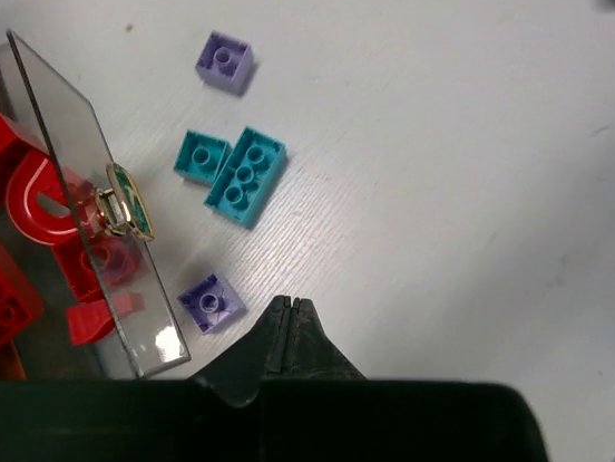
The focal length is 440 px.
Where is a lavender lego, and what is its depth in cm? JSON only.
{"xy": [224, 65], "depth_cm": 31.7}
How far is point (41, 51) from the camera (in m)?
0.35
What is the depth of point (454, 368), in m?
0.31
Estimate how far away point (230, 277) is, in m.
0.32
